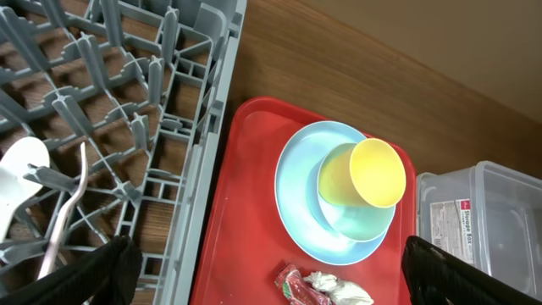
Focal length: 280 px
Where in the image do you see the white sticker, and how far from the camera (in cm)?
(441, 228), 38 cm
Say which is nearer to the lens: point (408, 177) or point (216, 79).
Point (216, 79)
